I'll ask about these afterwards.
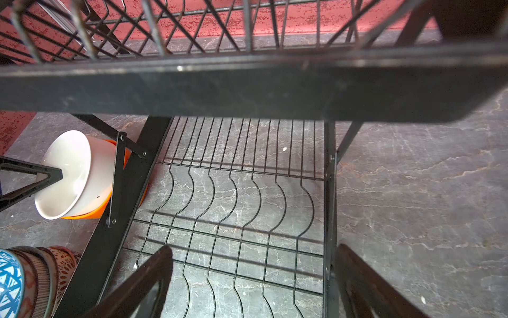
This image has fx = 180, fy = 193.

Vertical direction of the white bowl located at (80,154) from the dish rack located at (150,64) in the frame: down
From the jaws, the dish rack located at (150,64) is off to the left as seen in the photo.
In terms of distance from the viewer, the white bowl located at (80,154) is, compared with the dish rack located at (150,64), farther.
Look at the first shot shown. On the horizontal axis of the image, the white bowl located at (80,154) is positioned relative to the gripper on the left.
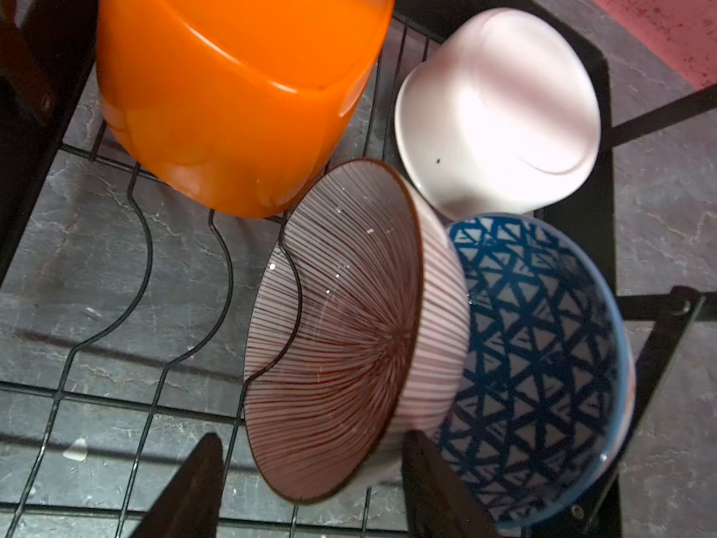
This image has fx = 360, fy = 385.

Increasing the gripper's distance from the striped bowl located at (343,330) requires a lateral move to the left.
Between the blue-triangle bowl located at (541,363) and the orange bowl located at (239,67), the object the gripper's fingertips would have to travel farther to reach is the blue-triangle bowl.
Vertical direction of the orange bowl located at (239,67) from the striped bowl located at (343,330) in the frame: up
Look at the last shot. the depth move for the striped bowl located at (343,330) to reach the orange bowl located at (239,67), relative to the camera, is closer
